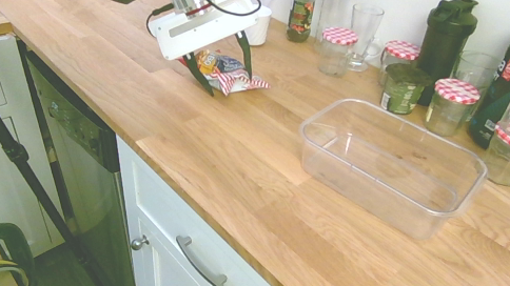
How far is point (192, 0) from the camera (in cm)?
73.5
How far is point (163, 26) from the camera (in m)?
0.773
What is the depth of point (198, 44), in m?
0.792
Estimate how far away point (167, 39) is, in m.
0.783
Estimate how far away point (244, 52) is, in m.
0.812
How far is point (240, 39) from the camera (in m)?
0.802
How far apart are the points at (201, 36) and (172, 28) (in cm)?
5.7
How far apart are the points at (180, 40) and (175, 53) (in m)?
0.027
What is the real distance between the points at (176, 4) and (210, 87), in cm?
17.2
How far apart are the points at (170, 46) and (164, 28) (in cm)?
3.4
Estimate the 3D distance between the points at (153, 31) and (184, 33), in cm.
6.3
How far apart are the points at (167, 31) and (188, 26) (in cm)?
4.1
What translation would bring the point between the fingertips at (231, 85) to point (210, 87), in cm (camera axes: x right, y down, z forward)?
-4.2, 0.6, -1.3
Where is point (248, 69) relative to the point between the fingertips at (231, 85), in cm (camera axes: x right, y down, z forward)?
3.5, -2.9, -2.1
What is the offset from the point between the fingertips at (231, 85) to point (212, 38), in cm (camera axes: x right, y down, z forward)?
-3.3, -8.3, -5.9
